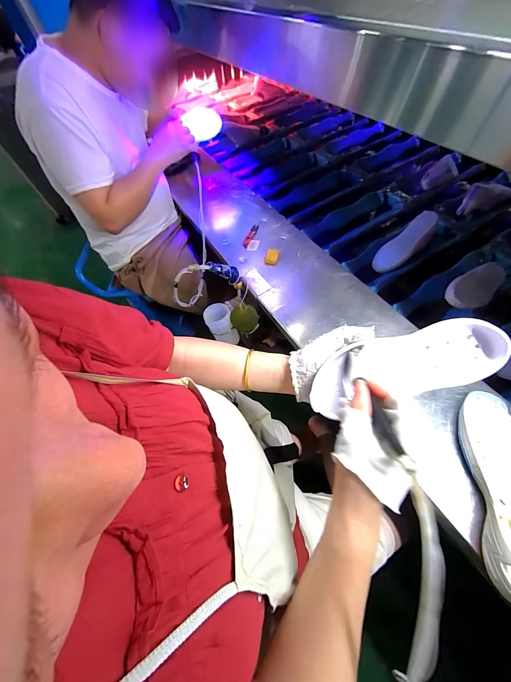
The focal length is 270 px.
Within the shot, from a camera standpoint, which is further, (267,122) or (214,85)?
(214,85)

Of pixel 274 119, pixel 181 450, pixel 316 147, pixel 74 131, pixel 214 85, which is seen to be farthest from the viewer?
pixel 214 85

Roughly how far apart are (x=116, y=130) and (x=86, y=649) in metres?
1.067

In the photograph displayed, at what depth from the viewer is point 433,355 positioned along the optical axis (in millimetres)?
322

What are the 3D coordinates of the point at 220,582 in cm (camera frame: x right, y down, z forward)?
(-2.4, 16.7, 19.3)

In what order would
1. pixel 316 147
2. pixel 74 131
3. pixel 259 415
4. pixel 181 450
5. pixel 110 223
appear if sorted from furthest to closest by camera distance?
pixel 316 147
pixel 110 223
pixel 74 131
pixel 259 415
pixel 181 450

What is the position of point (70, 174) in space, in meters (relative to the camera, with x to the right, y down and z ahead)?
(-0.472, -0.426, 0.680)

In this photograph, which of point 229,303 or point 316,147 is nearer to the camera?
point 229,303

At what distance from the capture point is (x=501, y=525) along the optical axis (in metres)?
0.378

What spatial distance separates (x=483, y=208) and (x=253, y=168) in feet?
2.830

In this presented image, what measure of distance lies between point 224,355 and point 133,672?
0.284 meters

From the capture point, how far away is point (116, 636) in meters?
0.148

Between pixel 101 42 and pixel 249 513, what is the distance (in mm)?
1066

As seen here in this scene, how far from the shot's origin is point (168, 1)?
58.5 cm

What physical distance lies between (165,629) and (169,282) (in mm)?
953

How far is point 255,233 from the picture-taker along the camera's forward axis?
0.820 meters

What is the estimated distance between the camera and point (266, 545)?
0.240 metres

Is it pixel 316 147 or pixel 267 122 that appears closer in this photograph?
pixel 316 147

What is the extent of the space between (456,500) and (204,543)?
0.436m

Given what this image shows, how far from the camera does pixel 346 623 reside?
0.213m

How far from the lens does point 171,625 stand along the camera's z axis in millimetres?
162

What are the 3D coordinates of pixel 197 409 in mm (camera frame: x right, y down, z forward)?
(-57, 67, 269)

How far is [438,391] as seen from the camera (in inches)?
19.82
